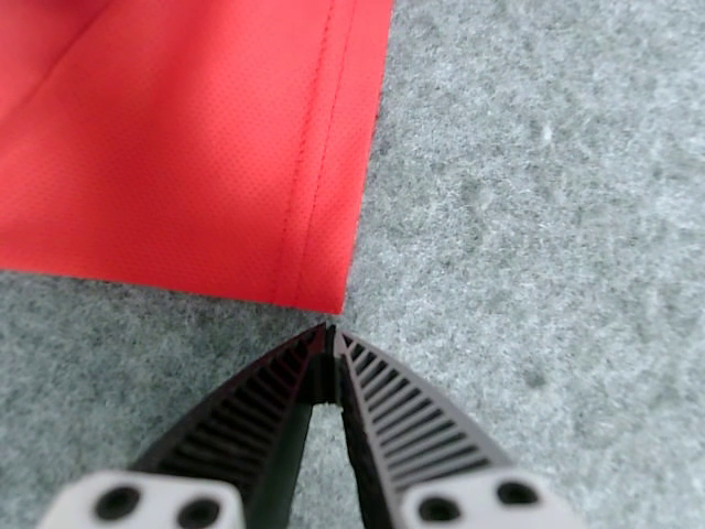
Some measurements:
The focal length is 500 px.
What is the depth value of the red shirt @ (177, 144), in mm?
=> 117 mm.
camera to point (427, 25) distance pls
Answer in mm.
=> 135 mm.
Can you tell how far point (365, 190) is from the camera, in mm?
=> 132 mm.
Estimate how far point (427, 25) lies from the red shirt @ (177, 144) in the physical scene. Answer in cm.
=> 7.4 cm.
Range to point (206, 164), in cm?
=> 11.7 cm.
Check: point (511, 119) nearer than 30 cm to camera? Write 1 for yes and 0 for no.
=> 1
